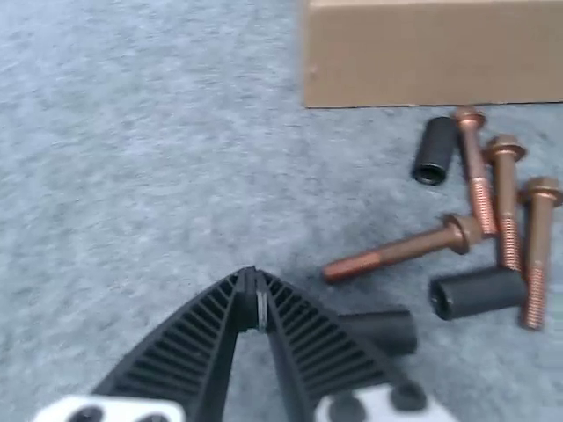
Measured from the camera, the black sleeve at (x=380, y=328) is 6.3 inches away.
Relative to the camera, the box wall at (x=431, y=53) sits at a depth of 8.1 inches.
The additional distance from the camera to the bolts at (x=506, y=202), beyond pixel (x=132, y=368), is 4.4 inches.
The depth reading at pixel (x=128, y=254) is 7.7 inches.
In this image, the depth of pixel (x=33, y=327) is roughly 7.0 inches.
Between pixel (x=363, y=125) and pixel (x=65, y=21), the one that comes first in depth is pixel (x=363, y=125).
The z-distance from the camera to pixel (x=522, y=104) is 9.4 inches.
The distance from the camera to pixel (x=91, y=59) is 10.4 inches.
